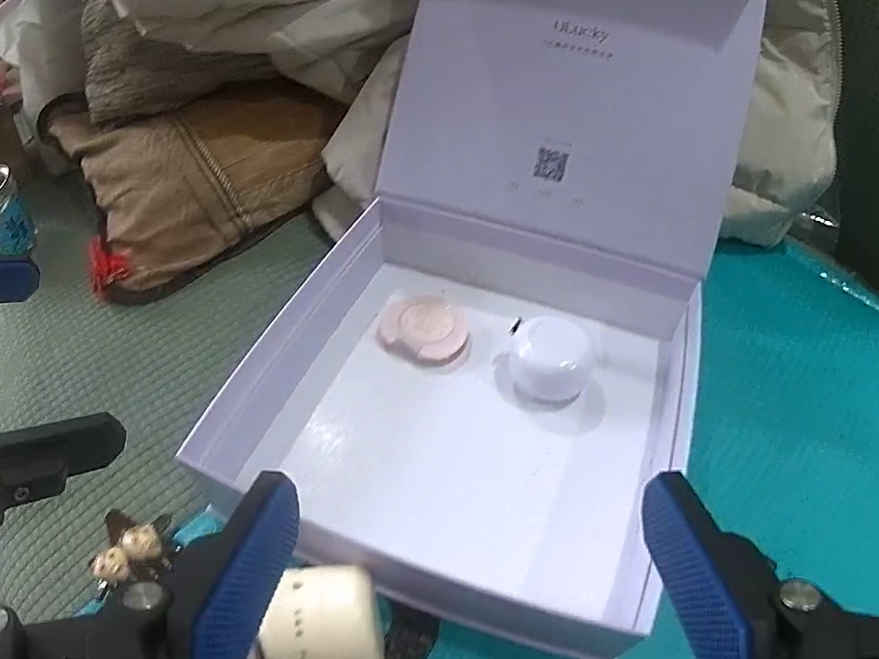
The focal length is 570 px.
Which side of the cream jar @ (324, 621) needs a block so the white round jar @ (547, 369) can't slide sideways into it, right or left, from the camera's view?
right

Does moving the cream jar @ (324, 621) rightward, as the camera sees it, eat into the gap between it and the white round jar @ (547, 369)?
yes

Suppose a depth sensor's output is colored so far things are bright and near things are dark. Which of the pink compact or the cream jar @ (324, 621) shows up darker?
the cream jar

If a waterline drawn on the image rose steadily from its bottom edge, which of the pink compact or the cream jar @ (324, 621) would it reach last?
the pink compact

